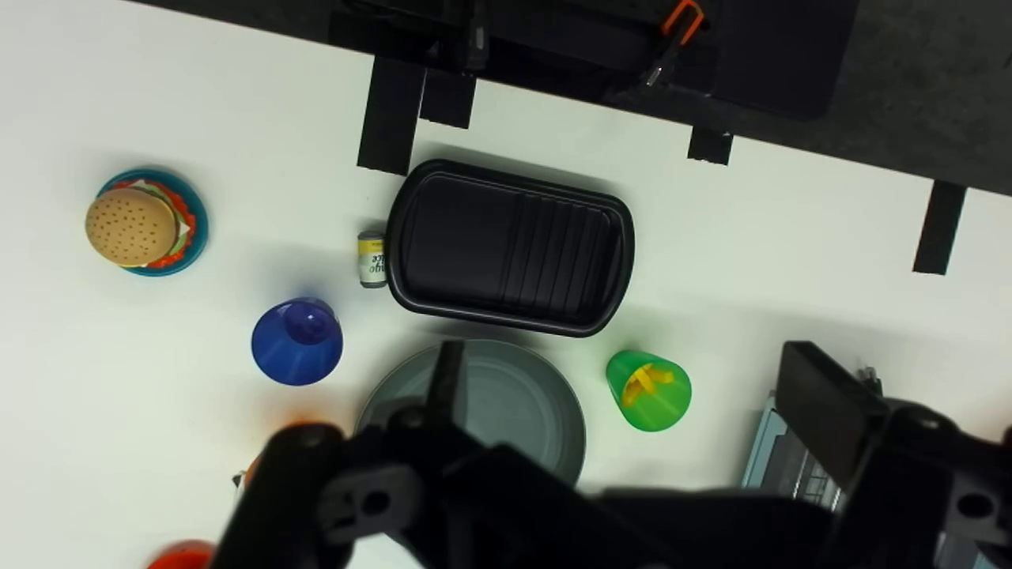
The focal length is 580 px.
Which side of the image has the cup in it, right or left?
right

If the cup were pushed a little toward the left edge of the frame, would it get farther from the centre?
no

